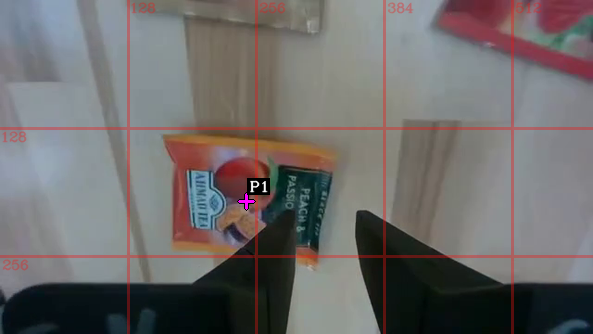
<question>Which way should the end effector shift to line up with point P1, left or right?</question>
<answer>The answer is left.</answer>
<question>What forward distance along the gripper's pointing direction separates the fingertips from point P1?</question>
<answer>Approximately 34 millimeters.</answer>
